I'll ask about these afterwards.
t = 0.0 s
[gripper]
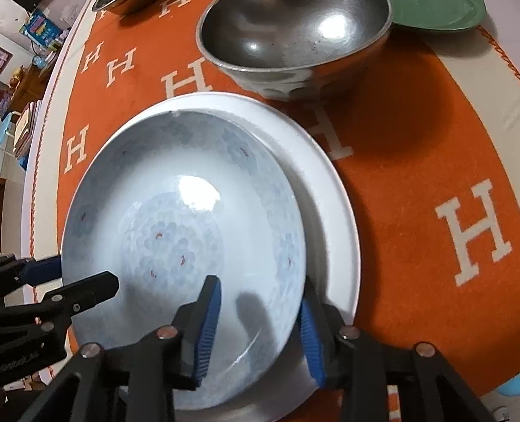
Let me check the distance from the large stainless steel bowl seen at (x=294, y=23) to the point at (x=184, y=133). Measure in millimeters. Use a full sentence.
The large stainless steel bowl seen at (x=294, y=23) and the point at (x=184, y=133) sit about 101 mm from each other.
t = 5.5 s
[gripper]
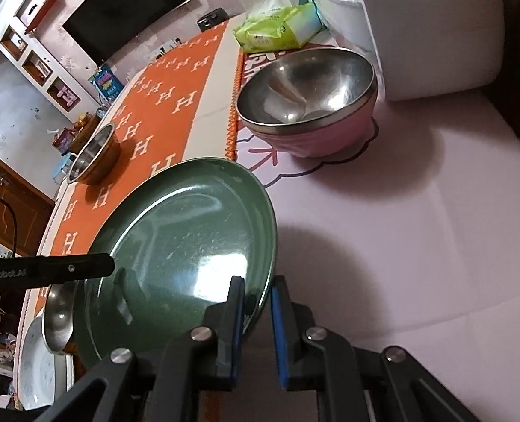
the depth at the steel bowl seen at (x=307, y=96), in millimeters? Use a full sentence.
In this image, the depth of the steel bowl seen at (x=307, y=96) is roughly 225 mm.
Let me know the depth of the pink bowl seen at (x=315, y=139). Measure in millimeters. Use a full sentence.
The pink bowl seen at (x=315, y=139) lies at roughly 177 mm from the camera.
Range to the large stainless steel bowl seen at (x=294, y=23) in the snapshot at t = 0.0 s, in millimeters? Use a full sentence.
The distance between the lens and the large stainless steel bowl seen at (x=294, y=23) in the snapshot at t = 0.0 s is 135 mm.
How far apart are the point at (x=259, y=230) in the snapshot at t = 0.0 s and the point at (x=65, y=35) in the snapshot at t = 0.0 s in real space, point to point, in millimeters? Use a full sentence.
The direct distance between the point at (x=259, y=230) in the snapshot at t = 0.0 s and the point at (x=65, y=35) in the snapshot at t = 0.0 s works out to 2269 mm.
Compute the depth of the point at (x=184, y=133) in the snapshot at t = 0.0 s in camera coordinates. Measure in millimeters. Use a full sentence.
The point at (x=184, y=133) in the snapshot at t = 0.0 s sits 149 mm from the camera.
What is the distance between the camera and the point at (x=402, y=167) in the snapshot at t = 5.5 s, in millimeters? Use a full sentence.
The distance between the lens and the point at (x=402, y=167) in the snapshot at t = 5.5 s is 186 mm.
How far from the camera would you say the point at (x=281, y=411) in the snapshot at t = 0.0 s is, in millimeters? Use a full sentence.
In camera coordinates, the point at (x=281, y=411) in the snapshot at t = 0.0 s has a depth of 104 mm.
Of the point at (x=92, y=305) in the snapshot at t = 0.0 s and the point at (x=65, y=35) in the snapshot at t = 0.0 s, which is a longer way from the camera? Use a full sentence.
Checking the point at (x=92, y=305) in the snapshot at t = 0.0 s against the point at (x=65, y=35) in the snapshot at t = 0.0 s, the farther from the camera turns out to be the point at (x=65, y=35) in the snapshot at t = 0.0 s.
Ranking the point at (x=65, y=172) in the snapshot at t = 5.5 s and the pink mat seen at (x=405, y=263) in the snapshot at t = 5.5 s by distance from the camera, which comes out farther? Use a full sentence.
Of the two, the point at (x=65, y=172) in the snapshot at t = 5.5 s and the pink mat seen at (x=405, y=263) in the snapshot at t = 5.5 s, the farther is the point at (x=65, y=172) in the snapshot at t = 5.5 s.
